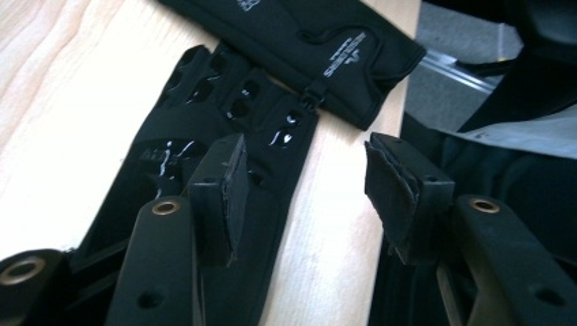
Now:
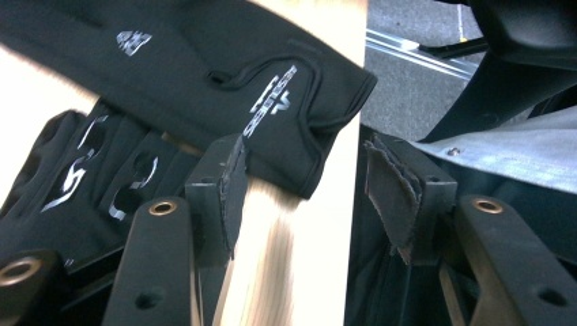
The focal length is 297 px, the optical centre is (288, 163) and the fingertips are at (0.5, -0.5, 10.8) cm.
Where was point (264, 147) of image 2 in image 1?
[338, 86]
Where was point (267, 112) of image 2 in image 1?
[342, 61]
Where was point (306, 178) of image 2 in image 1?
[367, 113]
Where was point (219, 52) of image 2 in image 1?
[308, 17]
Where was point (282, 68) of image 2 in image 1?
[354, 33]
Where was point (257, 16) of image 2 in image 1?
out of view
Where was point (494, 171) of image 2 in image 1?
[517, 148]
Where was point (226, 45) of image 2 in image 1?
[313, 13]
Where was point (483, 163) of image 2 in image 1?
[508, 143]
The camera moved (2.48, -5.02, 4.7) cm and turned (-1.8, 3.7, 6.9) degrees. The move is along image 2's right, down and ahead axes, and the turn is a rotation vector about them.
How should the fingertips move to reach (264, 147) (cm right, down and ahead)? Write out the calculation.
Match in image 1: (338, 86)
Lens distortion: small
Corrected for the turn = (338, 86) rotated by (1.8, -3.7, -6.9) degrees = (309, 72)
Shift in y = 72 - 147 = -75 px
Pixels from centre = 72 - 163 = -91 px
Depth = (focal length * move down - pixels from centre * move ahead) / shift = (297 * (-5.02) - (-91) * 4.7) / (-75) = (-1490.94 - (-427.7)) / (-75) = -1063.24 / (-75) = 14.2 cm
Right of the camera = (x - centre x) * depth / focal length = (264 - 288) * 14.2 / 297 = -1.1 cm
Down from the camera = (y - centre y) * depth / focal length = (147 - 163) * 14.2 / 297 = -0.8 cm
Offset = (right, down, depth) - fingertips = (-1.1, -0.8, 14.2) - (0.5, -0.5, 10.8) = (-1.6, -0.3, 3.4) cm
Between the fingers? no
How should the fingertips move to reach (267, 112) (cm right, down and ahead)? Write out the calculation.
Match in image 1: (342, 61)
Lens distortion: small
Corrected for the turn = (342, 61) rotated by (1.8, -3.7, -6.9) degrees = (310, 47)
Shift in y = 47 - 112 = -65 px
Pixels from centre = 47 - 163 = -116 px
Depth = (focal length * move down - pixels from centre * move ahead) / shift = (297 * (-5.02) - (-116) * 4.7) / (-65) = (-1490.94 - (-545.2)) / (-65) = -945.74 / (-65) = 14.5 cm
Right of the camera = (x - centre x) * depth / focal length = (267 - 288) * 14.5 / 297 = -1.0 cm
Down from the camera = (y - centre y) * depth / focal length = (112 - 163) * 14.5 / 297 = -2.5 cm
Offset = (right, down, depth) - fingertips = (-1.0, -2.5, 14.5) - (0.5, -0.5, 10.8) = (-1.5, -2.0, 3.7) cm
Between the fingers? no
